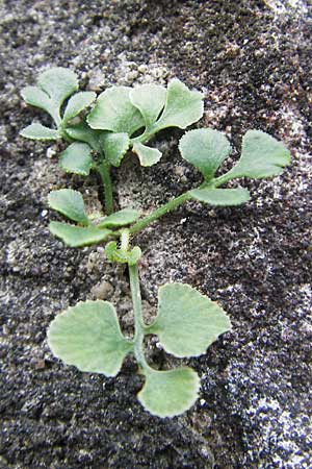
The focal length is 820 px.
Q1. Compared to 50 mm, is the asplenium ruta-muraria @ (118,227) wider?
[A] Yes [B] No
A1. B

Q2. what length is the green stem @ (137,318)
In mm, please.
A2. 11 mm.

